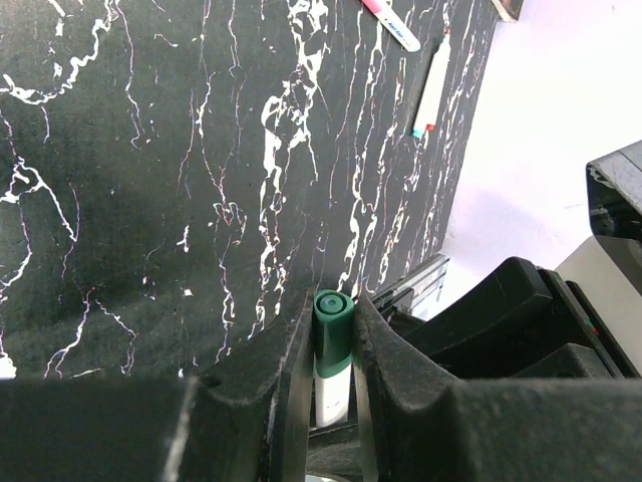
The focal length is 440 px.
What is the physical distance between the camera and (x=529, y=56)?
69.3cm

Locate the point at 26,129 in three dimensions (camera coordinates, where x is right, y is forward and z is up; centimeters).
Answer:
(-10.9, 16.4, 4.2)

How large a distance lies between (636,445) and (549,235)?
785mm

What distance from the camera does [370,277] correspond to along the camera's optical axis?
0.514 metres

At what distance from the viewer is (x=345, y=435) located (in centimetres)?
16.0

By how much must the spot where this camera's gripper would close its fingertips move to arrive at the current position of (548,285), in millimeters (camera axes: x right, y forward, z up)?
(83, 12, 3)

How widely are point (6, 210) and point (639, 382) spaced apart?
0.647 ft

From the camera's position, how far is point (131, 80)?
0.193 m

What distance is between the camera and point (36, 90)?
163mm

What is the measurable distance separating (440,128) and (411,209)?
0.118 metres

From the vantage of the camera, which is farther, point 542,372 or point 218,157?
point 218,157

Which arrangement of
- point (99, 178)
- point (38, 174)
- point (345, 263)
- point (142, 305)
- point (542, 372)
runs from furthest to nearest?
point (345, 263) → point (142, 305) → point (99, 178) → point (38, 174) → point (542, 372)

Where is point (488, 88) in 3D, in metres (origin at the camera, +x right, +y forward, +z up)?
(0.286, 0.730, 0.260)

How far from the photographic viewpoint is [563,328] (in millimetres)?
152

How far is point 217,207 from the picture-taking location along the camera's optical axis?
0.857 ft

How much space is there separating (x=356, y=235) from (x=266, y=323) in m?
0.145

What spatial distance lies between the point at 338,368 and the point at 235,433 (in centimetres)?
9.6

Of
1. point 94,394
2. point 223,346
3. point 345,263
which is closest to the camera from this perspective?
point 94,394

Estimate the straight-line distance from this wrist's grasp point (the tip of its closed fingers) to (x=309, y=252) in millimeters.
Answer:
223

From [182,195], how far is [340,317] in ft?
0.472

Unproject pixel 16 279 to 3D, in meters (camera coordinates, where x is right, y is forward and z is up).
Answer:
(-0.121, 0.176, -0.015)

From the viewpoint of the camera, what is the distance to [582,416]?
0.101 ft

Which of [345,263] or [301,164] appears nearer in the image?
[301,164]

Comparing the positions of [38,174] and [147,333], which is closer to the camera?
[38,174]

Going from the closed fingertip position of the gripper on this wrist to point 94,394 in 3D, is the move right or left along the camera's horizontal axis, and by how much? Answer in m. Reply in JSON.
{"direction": "left", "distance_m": 0.022}

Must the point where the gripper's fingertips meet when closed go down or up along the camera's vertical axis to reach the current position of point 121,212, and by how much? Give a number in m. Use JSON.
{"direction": "up", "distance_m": 0.034}

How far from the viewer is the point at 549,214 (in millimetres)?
716
